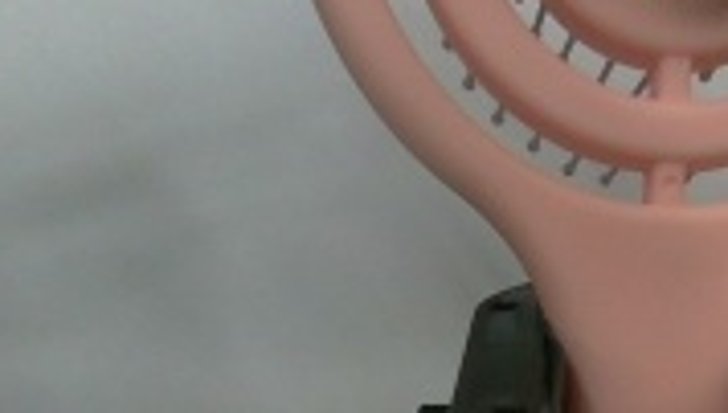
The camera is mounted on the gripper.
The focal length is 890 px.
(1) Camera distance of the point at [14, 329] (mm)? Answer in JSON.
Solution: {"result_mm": 243}
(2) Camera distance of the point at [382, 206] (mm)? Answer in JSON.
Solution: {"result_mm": 263}
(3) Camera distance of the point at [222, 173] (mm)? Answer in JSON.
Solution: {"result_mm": 276}
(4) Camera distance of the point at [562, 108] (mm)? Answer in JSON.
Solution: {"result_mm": 70}
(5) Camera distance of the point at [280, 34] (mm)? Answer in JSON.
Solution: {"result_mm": 318}
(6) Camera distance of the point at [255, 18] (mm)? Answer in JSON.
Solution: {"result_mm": 324}
